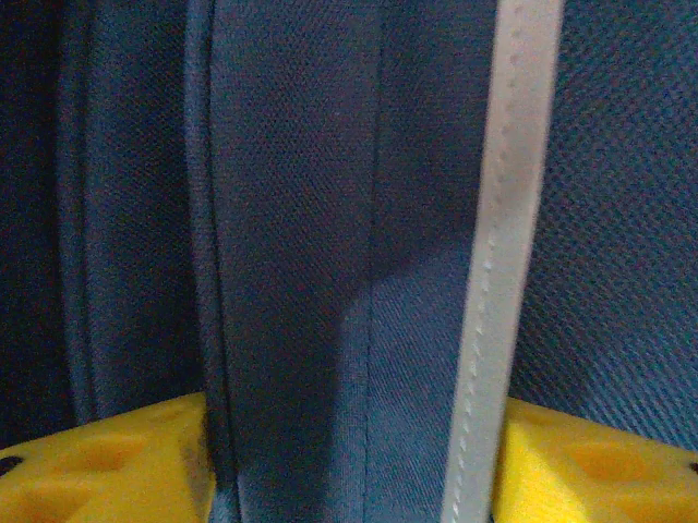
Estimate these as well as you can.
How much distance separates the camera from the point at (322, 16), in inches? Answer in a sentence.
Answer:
Measured from the camera, the point at (322, 16) is 3.0 inches away.
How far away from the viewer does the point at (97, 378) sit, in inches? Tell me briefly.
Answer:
The point at (97, 378) is at a depth of 3.5 inches.
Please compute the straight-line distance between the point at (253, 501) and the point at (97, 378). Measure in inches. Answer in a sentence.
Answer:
distance from the point at (253, 501) to the point at (97, 378) is roughly 1.6 inches
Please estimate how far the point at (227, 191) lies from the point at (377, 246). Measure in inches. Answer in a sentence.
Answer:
In the real scene, the point at (227, 191) and the point at (377, 246) are separated by 1.2 inches, point to point.
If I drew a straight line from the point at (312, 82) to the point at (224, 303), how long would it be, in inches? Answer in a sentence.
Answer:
The point at (312, 82) and the point at (224, 303) sit about 1.7 inches from each other.
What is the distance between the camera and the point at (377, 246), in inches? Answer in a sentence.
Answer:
The camera is separated from the point at (377, 246) by 3.3 inches.
